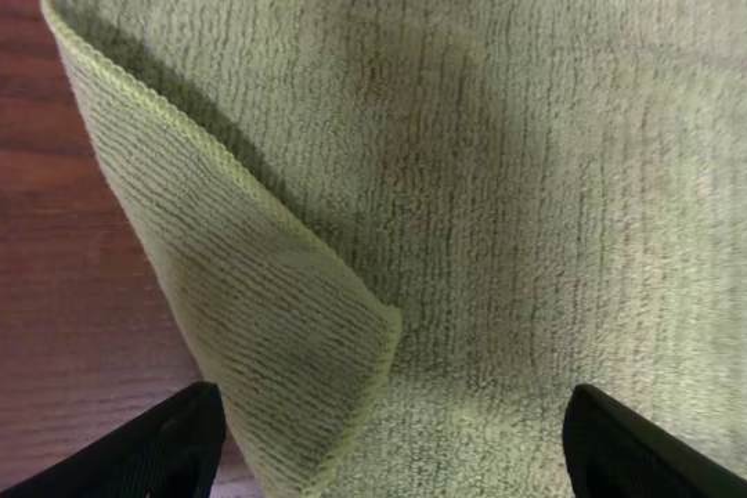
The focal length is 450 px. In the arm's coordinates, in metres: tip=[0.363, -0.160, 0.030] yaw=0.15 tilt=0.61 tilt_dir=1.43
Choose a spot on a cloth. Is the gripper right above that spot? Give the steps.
Cloth: pixel (523, 172)
Where the gripper would land: (361, 377)
Gap right in the picture ≈ 0.054 m
Gap up in the picture ≈ 0.067 m
Picture right, in the arm's axes = (cos(yaw), sin(yaw)) = (cos(0.15), sin(0.15)) = (0.989, 0.149)
Picture up, in the arm's axes = (-sin(yaw), cos(yaw)) = (-0.149, 0.989)
Move = gap right × picture right + gap up × picture up = 0.054 × (0.989, 0.149) + 0.067 × (-0.149, 0.989) = (0.043, 0.074) m
Target = tip + move = (0.363, -0.160) + (0.043, 0.074) = (0.406, -0.086) m
Distance to move = √(0.043² + 0.074²) = 0.086 m
Lined up (within 0.02 m)? 0.086 ≥ 0.02, so no
